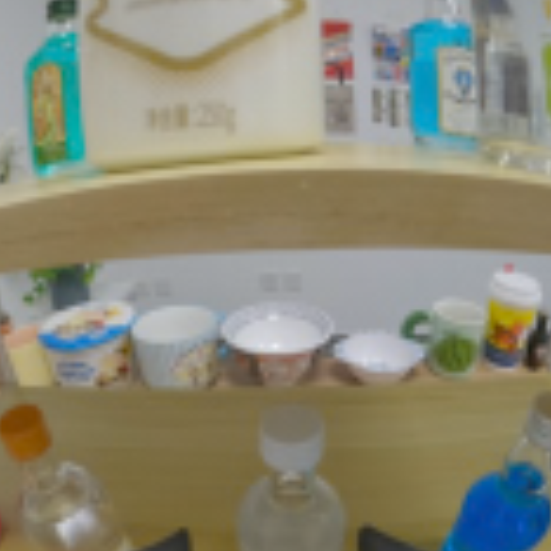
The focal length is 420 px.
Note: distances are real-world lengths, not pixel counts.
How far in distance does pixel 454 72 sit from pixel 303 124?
12.2cm

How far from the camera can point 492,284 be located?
21.75 inches

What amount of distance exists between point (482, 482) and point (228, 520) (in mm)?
125

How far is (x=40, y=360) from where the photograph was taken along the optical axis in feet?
1.732

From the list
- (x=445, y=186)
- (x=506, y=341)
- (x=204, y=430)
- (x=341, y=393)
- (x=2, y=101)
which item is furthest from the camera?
(x=2, y=101)

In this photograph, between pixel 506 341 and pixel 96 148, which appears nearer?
pixel 96 148

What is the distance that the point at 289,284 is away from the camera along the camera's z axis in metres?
2.028

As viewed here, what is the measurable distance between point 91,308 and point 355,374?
0.404m

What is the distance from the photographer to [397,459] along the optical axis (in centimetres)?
21.6

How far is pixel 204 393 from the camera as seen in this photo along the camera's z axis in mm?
289

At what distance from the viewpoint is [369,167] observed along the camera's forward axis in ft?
0.167

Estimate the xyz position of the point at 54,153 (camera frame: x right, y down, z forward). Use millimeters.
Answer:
(-103, -62, 170)

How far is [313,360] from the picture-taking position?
51.8cm

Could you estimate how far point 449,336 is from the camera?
1.762ft

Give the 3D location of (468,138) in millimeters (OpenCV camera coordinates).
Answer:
(83, -62, 159)

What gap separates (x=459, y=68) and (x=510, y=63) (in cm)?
9.4

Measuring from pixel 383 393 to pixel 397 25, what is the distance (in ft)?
6.148

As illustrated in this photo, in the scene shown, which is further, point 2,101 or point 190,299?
point 190,299

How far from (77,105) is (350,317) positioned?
1.996 metres

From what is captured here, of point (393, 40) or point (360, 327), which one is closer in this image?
point (393, 40)

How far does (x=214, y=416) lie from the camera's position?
10.32 inches

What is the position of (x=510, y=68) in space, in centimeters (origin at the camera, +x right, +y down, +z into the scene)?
(5.1, -4.8, 7.1)

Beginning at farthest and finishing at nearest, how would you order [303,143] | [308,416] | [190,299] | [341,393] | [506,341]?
[190,299], [506,341], [341,393], [308,416], [303,143]
